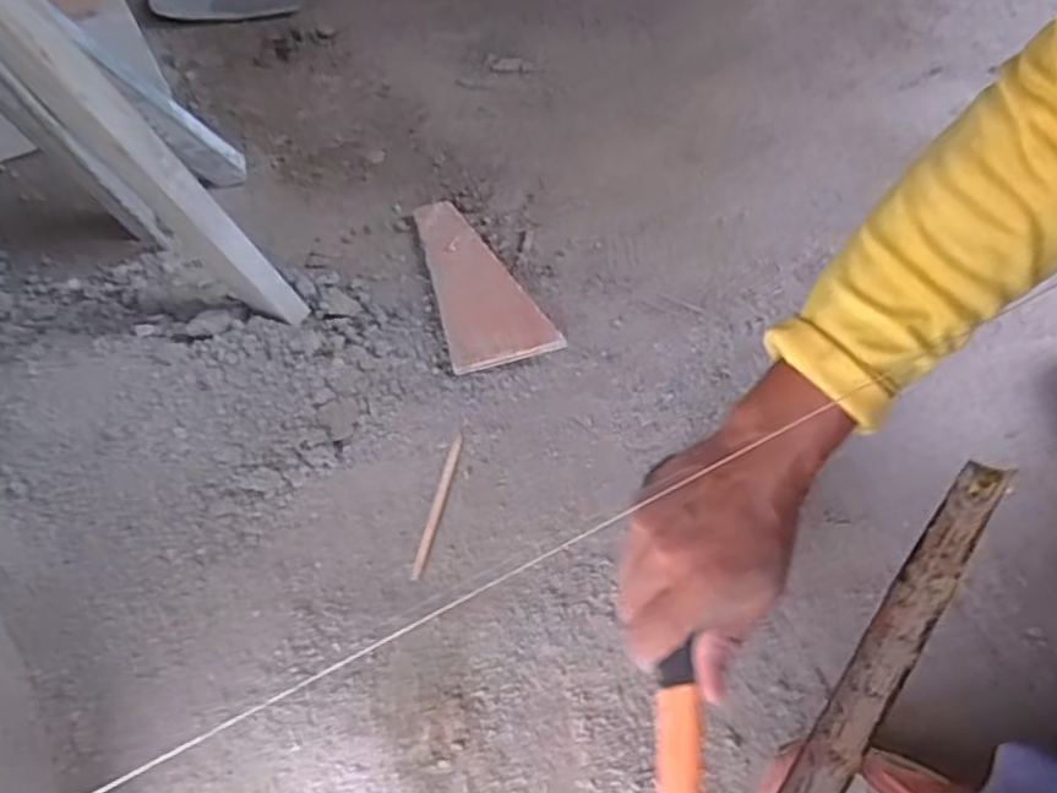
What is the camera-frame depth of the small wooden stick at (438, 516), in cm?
59.1
